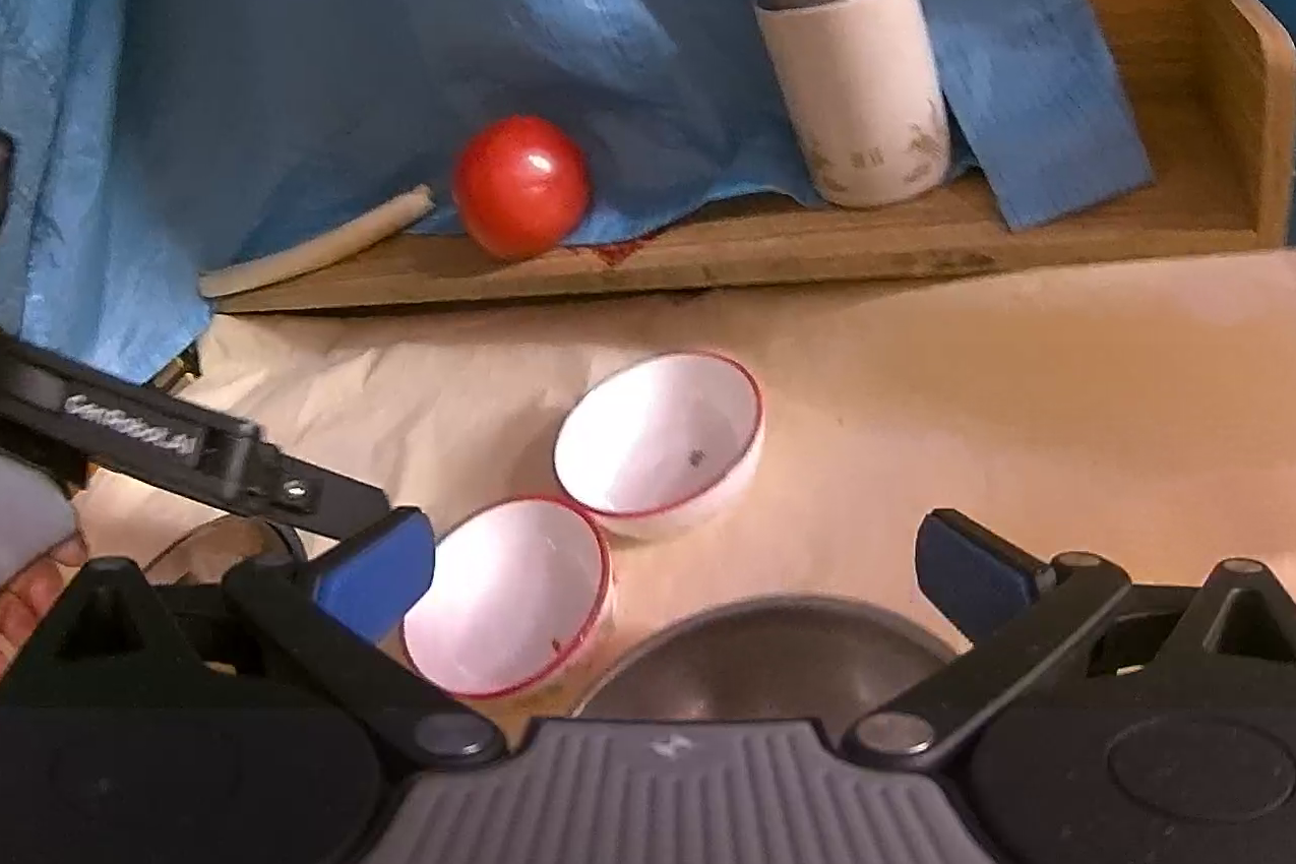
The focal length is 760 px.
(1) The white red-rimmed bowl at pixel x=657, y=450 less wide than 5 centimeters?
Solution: No.
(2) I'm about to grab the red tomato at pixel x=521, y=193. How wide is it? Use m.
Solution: Around 0.066 meters, I'd say.
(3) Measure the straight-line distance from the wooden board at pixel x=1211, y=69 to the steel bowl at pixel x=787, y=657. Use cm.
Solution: 28.8 centimeters or so.
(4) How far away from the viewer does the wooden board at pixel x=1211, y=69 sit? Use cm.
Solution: It's 24.8 centimeters away.
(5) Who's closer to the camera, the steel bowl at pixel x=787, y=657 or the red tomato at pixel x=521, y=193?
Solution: The steel bowl.
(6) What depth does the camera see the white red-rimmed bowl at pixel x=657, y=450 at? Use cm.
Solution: That's 32.9 centimeters.
